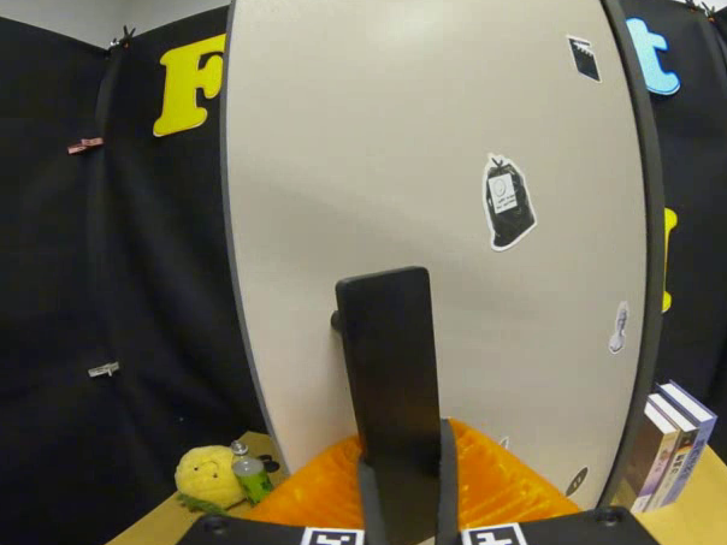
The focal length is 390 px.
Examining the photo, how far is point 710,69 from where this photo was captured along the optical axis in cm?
55.2

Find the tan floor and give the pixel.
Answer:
(723,531)

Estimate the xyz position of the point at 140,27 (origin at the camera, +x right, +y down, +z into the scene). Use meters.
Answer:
(-0.756, -0.871, 0.861)

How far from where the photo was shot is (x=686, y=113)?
2.009 feet

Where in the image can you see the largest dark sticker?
(507, 203)

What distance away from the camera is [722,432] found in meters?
0.632

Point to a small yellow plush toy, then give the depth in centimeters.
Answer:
(210, 477), 59.6 centimeters

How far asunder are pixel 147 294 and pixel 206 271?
0.191 m

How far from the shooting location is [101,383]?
2.740 feet

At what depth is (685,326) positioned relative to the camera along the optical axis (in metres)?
0.706

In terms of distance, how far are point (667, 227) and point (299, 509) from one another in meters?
0.933

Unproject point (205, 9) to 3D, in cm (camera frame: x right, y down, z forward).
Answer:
(-49.5, -85.3, 82.1)

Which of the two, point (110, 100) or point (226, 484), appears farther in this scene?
point (110, 100)

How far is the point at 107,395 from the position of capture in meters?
0.842

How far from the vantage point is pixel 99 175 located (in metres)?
0.865

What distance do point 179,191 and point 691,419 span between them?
1108 mm

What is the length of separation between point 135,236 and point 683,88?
4.596 ft

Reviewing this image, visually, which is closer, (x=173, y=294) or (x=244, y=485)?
(x=244, y=485)

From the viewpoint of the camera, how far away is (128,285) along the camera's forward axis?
881mm
